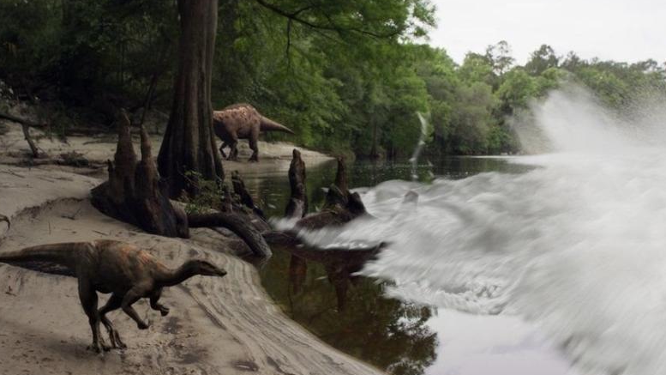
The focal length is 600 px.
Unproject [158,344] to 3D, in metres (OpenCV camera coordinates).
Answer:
(-1.15, 1.03, 3.98)

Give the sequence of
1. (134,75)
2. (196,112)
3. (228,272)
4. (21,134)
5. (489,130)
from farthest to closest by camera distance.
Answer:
(489,130)
(134,75)
(21,134)
(196,112)
(228,272)

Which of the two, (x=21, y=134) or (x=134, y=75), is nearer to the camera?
(x=21, y=134)

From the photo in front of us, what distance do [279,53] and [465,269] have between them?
46.5 ft

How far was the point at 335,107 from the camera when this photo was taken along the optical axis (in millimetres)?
43872

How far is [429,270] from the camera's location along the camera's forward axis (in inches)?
286

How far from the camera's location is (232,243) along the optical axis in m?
8.56

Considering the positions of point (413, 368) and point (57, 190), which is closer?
point (413, 368)

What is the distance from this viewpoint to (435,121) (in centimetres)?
6491

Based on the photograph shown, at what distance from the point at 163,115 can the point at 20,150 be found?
10645 mm

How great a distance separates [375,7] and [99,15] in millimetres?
12885

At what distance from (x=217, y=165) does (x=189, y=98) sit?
1.55 metres

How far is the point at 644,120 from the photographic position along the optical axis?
41040mm

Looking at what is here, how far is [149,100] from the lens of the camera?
24.7m

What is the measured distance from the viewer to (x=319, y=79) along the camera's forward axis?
21.4 metres

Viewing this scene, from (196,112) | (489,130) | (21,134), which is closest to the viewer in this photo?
(196,112)

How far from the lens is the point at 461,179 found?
740 inches

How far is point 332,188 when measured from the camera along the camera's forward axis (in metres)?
10.5

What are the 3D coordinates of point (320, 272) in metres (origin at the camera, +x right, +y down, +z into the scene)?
(-0.15, 1.00, 7.11)

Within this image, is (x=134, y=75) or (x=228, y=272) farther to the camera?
(x=134, y=75)

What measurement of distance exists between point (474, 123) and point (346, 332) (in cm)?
6744

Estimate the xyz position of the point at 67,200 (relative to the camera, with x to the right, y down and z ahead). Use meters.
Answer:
(-3.56, 0.17, 8.03)

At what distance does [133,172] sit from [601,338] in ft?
19.8
